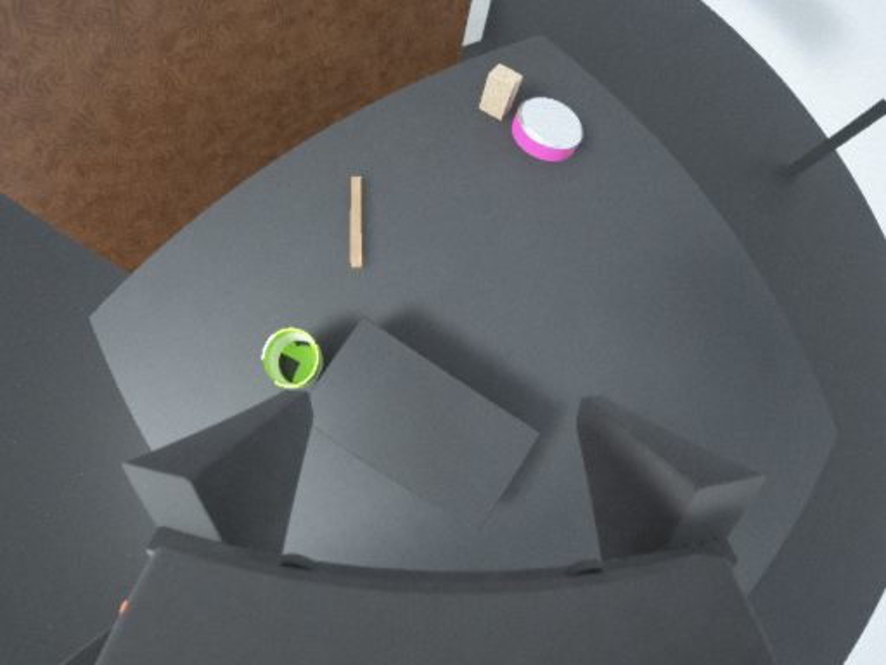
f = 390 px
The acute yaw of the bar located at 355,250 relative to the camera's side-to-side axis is 85°.
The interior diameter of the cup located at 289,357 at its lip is 0.047 metres.
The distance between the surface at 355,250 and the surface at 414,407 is 0.172 metres.
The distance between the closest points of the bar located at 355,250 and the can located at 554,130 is 0.194 metres.
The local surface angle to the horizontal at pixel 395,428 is 0°.
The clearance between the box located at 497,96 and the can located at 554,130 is 0.014 metres.
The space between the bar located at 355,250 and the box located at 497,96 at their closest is 0.184 metres.
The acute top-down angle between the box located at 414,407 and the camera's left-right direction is 33°.
